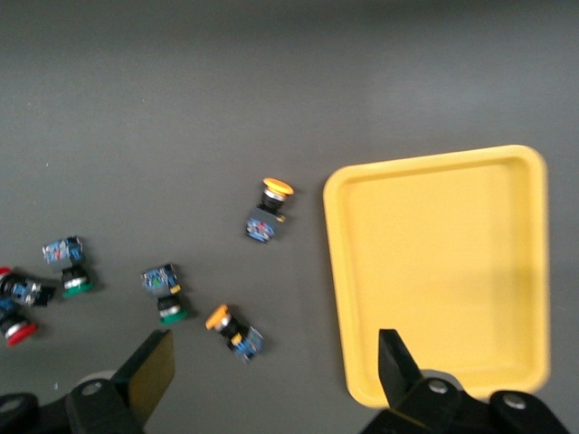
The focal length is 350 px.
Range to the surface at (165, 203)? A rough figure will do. approx. 19 inches
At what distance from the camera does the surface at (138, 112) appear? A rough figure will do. approx. 18 inches
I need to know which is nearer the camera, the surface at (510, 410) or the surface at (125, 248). the surface at (510, 410)
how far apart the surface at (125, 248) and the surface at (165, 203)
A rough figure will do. approx. 4 inches
